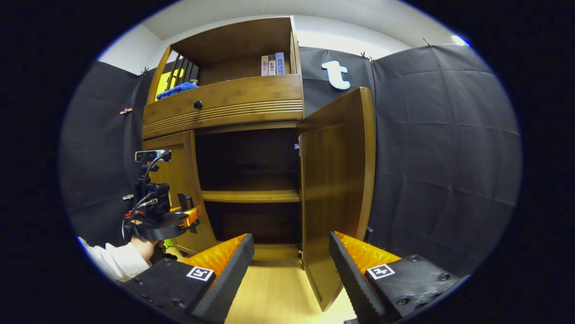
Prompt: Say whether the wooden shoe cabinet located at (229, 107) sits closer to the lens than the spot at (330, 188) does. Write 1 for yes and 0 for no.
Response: 0

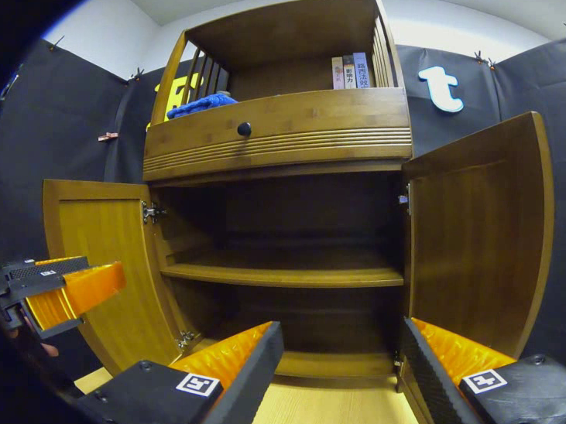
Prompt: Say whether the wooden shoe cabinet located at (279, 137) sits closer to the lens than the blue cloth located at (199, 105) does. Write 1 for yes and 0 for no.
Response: 1

